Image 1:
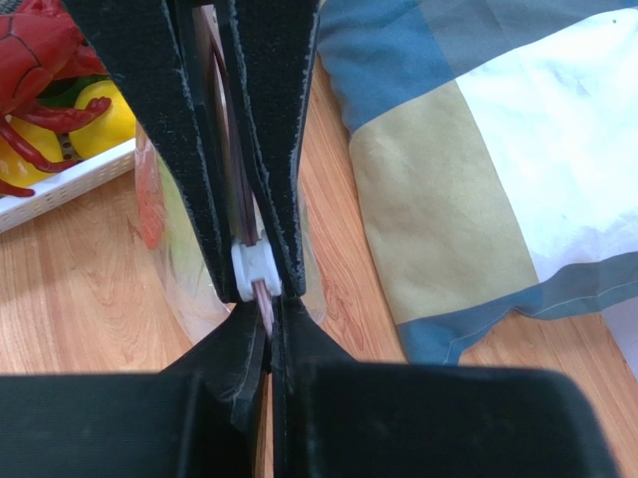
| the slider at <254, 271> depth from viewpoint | 11cm. |
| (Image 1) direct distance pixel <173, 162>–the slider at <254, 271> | 3cm. |
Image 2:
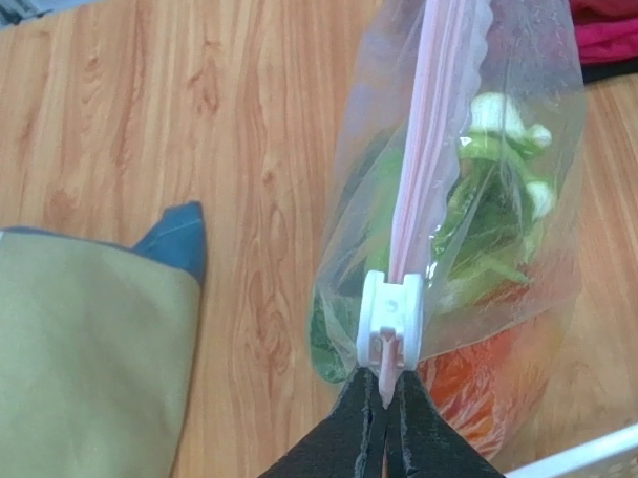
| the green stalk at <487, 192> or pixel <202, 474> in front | The green stalk at <487, 192>. |
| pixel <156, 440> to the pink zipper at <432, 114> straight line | 35cm. |
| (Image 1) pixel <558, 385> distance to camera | 4cm. |
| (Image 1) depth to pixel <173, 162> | 9cm. |
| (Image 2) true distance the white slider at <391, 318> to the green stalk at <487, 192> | 5cm. |
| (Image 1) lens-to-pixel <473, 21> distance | 42cm. |
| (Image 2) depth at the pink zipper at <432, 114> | 15cm. |
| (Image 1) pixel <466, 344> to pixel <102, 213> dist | 37cm. |
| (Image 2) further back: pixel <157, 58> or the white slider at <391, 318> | Pixel <157, 58>. |
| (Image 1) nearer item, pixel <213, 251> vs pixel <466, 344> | Pixel <213, 251>. |
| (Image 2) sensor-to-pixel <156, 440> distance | 43cm. |
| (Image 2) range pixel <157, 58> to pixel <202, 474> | 39cm. |
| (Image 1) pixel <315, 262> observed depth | 46cm. |
